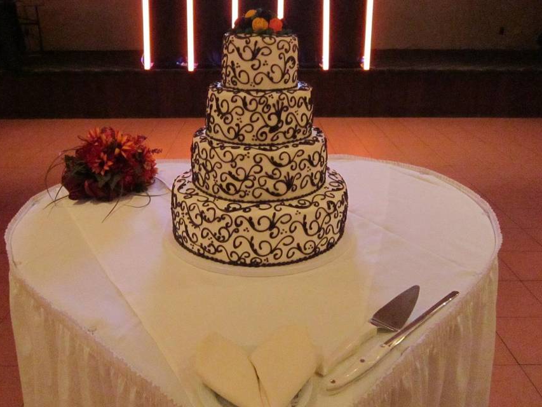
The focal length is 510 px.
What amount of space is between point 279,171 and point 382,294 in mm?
375

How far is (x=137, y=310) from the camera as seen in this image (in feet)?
3.51

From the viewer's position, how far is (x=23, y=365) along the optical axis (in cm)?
131

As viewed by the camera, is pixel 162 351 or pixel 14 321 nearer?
pixel 162 351

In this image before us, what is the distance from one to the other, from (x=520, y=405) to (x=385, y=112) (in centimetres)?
433

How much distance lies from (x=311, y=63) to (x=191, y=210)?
15.7ft

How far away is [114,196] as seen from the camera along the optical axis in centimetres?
167

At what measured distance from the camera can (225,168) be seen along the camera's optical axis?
1.25 meters

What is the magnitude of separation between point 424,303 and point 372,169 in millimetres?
932

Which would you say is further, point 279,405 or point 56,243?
point 56,243

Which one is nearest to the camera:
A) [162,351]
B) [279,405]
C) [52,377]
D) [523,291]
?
[279,405]

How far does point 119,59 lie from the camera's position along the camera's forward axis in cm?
616

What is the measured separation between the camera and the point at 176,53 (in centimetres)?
566

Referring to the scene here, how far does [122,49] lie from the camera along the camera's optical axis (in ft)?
22.3

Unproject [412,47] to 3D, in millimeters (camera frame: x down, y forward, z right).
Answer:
(-2103, 6960, 1900)

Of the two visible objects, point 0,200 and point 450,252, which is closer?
point 450,252

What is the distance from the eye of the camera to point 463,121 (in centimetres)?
564

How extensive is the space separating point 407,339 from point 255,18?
32.7 inches

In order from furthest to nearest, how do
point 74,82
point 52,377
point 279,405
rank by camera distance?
point 74,82 → point 52,377 → point 279,405

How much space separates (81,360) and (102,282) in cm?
21

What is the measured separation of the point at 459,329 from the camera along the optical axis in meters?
1.11

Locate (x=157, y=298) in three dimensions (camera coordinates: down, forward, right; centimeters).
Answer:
(21, 111, -25)

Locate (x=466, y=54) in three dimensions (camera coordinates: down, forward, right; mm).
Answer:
(-1905, 6616, 2500)
